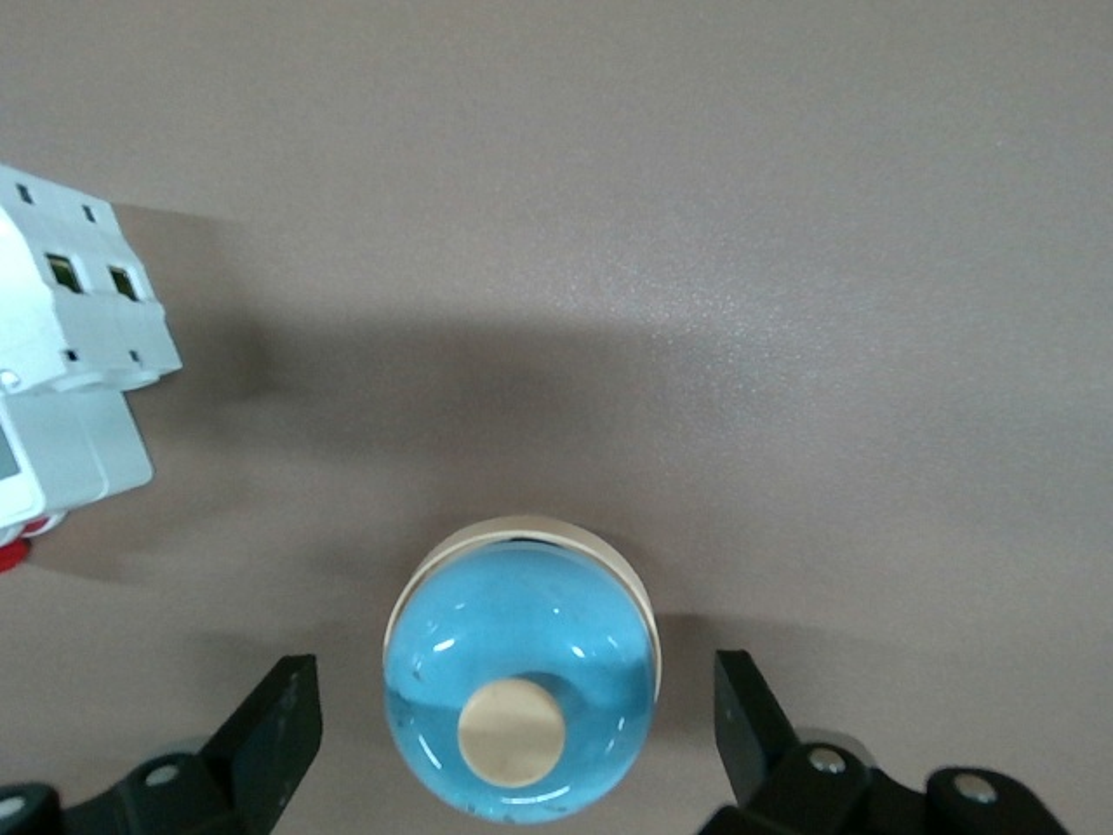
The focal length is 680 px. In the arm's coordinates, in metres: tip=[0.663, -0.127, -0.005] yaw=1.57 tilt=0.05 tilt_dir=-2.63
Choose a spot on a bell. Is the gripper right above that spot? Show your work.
Bell: pixel (522, 694)
Where the gripper would land: (515, 665)
Offset right in the picture ≈ 0.004 m
Offset up in the picture ≈ 0.011 m, ignoring height (the point only appears below the landing spot because of the viewpoint)
Picture right, in the arm's axes = (cos(yaw), sin(yaw)) = (cos(1.57), sin(1.57)) = (0.001, 1.000)
Picture up, in the arm's axes = (-sin(yaw), cos(yaw)) = (-1.000, 0.001)
Move = offset right · picture right + offset up · picture up = 0.004 · (0.001, 1.000) + 0.011 · (-1.000, 0.001) = (-0.011, 0.004) m
Target = tip + move = (0.663, -0.127) + (-0.011, 0.004) = (0.652, -0.123) m
Length of the move = √((-0.011)² + 0.004²) = 0.012 m
Lined up (within 0.02 m)? 0.012 < 0.02, so yes
